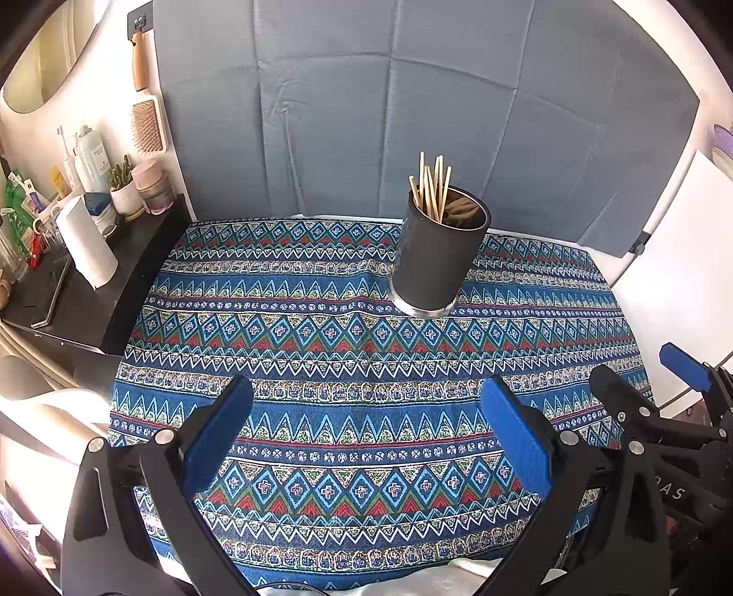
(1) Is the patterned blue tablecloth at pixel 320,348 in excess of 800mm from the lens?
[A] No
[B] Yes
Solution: A
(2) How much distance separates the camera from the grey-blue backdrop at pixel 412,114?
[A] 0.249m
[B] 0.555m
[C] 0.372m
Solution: C
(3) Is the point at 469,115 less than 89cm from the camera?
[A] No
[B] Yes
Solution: B
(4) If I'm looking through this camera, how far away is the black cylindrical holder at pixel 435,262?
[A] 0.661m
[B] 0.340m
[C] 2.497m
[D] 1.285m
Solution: B
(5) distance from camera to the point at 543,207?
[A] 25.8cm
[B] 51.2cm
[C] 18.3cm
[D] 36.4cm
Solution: B
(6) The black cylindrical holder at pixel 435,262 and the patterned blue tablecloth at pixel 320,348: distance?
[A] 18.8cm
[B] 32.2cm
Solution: A
